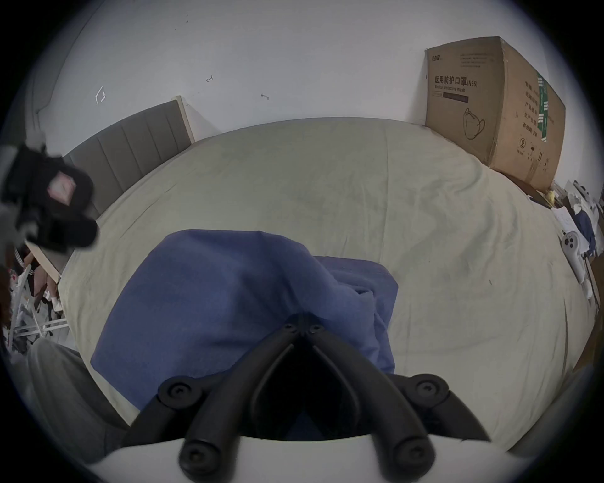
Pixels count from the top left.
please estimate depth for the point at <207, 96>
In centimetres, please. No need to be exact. 78 centimetres.
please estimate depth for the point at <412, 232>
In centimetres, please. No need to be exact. 17 centimetres.
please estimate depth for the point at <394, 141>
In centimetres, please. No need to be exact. 42 centimetres.
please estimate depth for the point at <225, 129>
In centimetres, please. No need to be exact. 95 centimetres.
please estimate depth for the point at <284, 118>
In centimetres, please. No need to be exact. 88 centimetres.
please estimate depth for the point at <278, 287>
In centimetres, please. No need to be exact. 12 centimetres.
